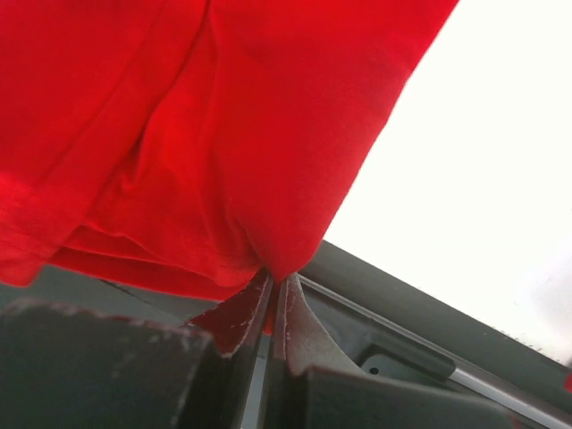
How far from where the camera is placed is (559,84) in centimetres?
21.8

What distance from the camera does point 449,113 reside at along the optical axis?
0.217 meters

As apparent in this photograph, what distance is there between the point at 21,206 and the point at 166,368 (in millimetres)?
171

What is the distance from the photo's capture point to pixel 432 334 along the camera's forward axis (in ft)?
0.938

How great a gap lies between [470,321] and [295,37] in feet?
0.855

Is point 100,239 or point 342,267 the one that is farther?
point 342,267

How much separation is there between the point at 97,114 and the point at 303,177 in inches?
3.54

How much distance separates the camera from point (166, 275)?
0.606ft

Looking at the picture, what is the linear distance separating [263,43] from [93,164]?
89 millimetres

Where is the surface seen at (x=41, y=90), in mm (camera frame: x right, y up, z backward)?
(-99, 57, -148)

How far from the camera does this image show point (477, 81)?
0.214m

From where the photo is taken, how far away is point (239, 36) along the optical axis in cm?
13.7

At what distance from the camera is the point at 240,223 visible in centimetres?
15.2

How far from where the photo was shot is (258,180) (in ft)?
0.484

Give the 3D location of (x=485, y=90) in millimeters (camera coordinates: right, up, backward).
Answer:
(131, 85, -217)

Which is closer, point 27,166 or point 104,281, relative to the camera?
point 27,166

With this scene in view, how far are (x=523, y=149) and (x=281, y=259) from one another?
0.202 meters

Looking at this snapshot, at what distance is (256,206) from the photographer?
0.149 metres

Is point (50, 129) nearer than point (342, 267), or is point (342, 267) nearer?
point (50, 129)

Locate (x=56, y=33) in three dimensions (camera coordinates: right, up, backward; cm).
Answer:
(-8.6, 7.6, -13.8)

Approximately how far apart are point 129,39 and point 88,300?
17.5 centimetres
